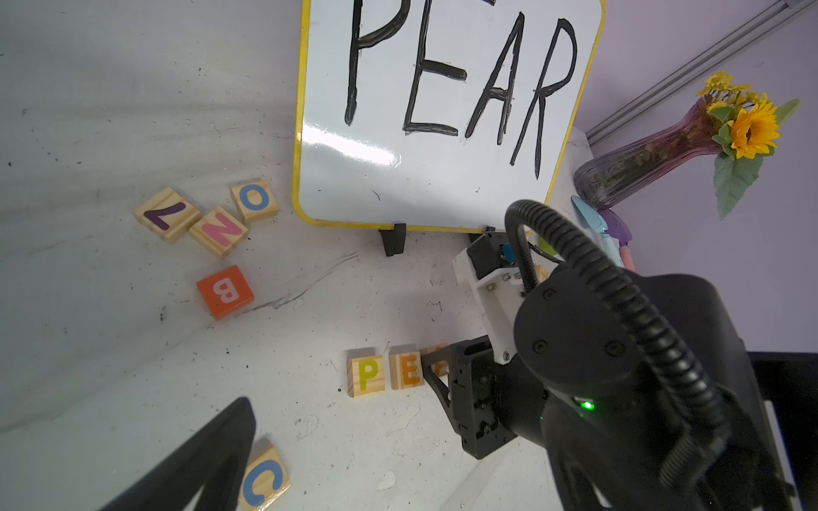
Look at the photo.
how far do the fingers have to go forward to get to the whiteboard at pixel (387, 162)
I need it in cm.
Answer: 22.9cm ahead.
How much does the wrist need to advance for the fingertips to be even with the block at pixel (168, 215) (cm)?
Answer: 14.5cm from the fingertips.
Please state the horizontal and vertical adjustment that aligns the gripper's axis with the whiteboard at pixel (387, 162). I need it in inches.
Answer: Shift 0.6in to the left and 1.3in up.
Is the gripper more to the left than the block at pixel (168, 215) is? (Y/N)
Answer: N
